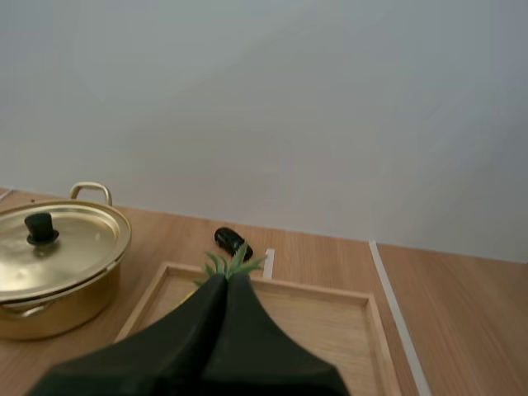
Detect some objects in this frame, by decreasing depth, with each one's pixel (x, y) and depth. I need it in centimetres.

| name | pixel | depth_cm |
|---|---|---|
| black eggplant | [226, 238] | 46.2 |
| wooden tray | [344, 329] | 35.3 |
| gold pot with lid | [60, 260] | 30.7 |

